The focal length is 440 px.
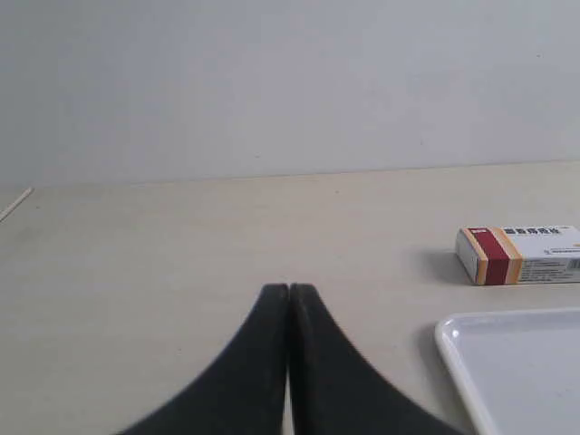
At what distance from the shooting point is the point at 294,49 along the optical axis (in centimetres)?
62.6

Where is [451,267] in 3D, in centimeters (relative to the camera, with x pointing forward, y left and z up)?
(46.5, -16.9, -7.3)

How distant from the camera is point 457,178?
659 millimetres

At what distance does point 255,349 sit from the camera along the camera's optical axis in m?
0.083

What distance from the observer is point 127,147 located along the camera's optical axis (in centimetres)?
68.6

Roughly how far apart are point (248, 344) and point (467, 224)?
0.510 metres

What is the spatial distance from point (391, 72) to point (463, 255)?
30.3 centimetres

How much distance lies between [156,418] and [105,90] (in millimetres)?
657

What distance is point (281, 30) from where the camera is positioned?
0.613 meters

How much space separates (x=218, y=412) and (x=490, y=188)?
2.094ft

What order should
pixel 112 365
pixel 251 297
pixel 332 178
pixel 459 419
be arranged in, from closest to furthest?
1. pixel 459 419
2. pixel 112 365
3. pixel 251 297
4. pixel 332 178

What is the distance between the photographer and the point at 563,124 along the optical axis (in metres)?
0.700

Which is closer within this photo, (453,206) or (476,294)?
(476,294)

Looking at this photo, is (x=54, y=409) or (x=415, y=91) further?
(x=415, y=91)

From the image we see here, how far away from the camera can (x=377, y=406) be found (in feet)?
0.214

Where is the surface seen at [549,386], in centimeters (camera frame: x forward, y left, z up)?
(33.1, -19.2, -13.9)

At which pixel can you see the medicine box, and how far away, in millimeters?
[518, 255], 430 millimeters

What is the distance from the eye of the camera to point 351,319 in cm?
40.4
